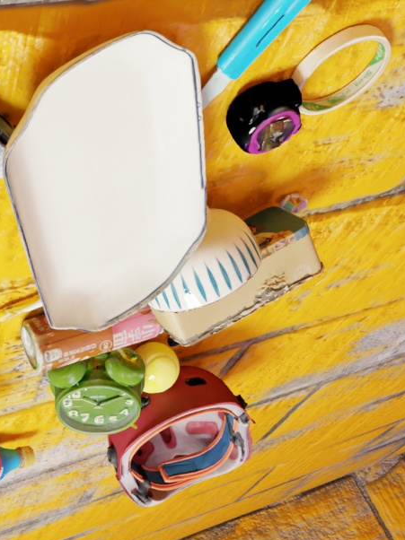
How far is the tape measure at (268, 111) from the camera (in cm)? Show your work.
Edges: (226, 116), (300, 116)
Real size ≈ 6.0 cm
Size in the image = 300 − 226 = 74 px
Focal length ≈ 820 px
Distance from the camera = focal length × real size ÷ size in the image = 820 × 6.0 ÷ 74 = 66.5 cm
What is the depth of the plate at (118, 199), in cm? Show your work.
Edges: (104, 43), (104, 329)
Real size ≈ 21.4 cm
Size in the image = 329 − 43 = 286 px
Distance from the camera = focal length × real size ÷ size in the image = 820 × 21.4 ÷ 286 = 61.4 cm
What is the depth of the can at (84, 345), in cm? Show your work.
Edges: (24, 350), (152, 311)
Real size ≈ 14.2 cm
Size in the image = √((152 − 24)² + (350 − 311)²) = 134 px
Distance from the camera = focal length × real size ÷ size in the image = 820 × 14.2 ÷ 134 = 86.9 cm
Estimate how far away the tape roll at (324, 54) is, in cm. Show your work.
Edges: (299, 108), (390, 43)
Real size ≈ 9.1 cm
Size in the image = √((390 − 299)² + (108 − 43)²) = 112 px
Distance from the camera = focal length × real size ÷ size in the image = 820 × 9.1 ÷ 112 = 66.6 cm
